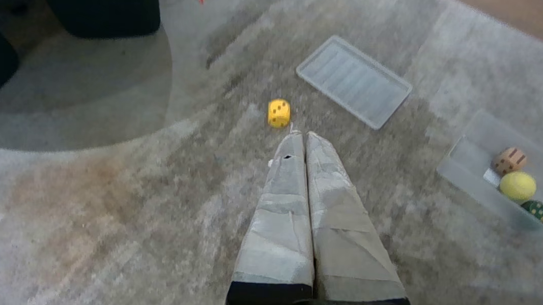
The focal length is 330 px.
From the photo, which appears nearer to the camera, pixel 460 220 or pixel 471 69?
pixel 460 220

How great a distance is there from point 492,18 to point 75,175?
4.145 feet

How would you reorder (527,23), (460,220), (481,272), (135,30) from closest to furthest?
(481,272) < (460,220) < (135,30) < (527,23)

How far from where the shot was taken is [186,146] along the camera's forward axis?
75.9 centimetres

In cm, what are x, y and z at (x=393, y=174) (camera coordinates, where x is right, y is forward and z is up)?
(28.4, 76.2, -5.3)

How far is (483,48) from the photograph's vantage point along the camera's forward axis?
0.97 meters

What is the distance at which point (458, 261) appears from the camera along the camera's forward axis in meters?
0.68

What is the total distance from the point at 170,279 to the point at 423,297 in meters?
0.50

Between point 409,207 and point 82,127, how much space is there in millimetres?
772

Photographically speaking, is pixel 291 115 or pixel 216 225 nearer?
pixel 216 225

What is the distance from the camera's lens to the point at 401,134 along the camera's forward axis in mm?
812

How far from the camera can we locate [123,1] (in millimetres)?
790

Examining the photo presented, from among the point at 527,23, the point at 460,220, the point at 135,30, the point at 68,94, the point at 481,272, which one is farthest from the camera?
the point at 527,23

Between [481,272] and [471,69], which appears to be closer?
[481,272]

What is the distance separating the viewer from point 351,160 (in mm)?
770

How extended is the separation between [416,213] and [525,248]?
24.5cm

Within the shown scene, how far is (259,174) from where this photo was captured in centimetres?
73.6

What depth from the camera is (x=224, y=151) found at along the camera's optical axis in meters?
0.76

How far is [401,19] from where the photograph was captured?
1.00 meters

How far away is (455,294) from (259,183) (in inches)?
18.07

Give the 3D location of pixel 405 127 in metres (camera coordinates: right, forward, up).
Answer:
(0.337, 0.822, 0.061)

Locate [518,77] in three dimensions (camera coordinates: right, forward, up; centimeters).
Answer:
(70.1, 92.7, 21.3)

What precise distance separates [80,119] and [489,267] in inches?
38.20
